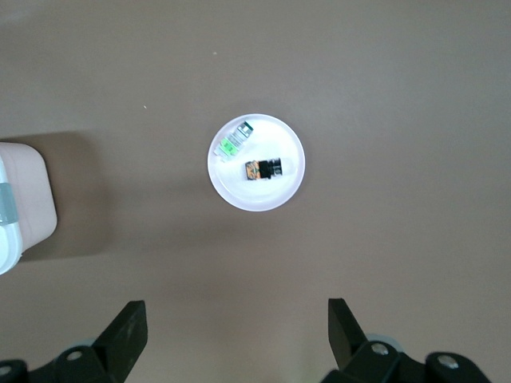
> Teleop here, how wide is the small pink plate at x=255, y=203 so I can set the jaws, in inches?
7.4 in
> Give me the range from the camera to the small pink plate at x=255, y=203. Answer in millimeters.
611 mm
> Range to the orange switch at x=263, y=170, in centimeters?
59.6 cm
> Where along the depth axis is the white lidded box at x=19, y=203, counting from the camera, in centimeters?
51.3 cm
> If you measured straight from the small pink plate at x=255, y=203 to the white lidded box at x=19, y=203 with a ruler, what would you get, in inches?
16.0 in
